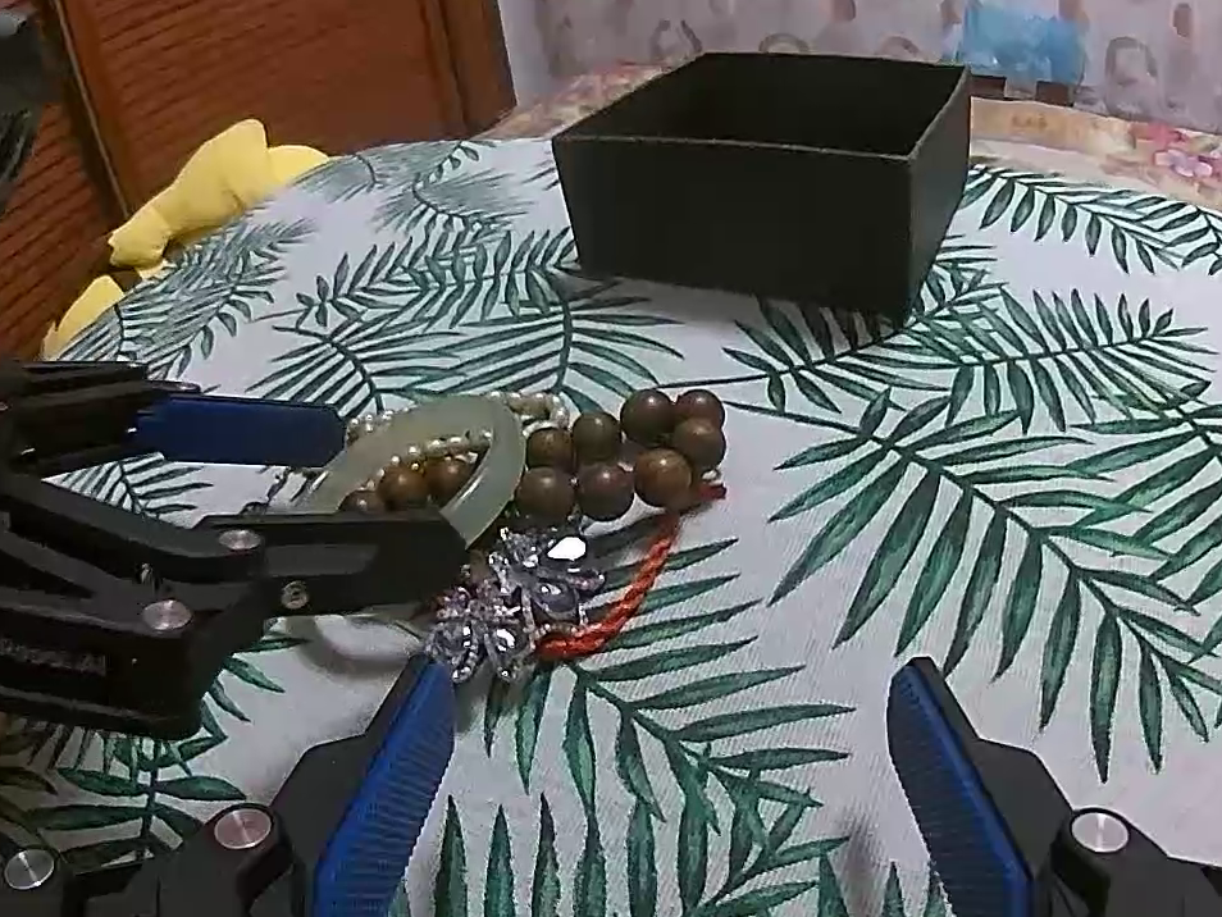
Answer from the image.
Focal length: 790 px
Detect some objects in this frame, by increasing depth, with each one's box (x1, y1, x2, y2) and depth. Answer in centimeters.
1. black box: [553, 54, 971, 318], 22.2 cm
2. yellow plush toy: [42, 119, 329, 356], 66.3 cm

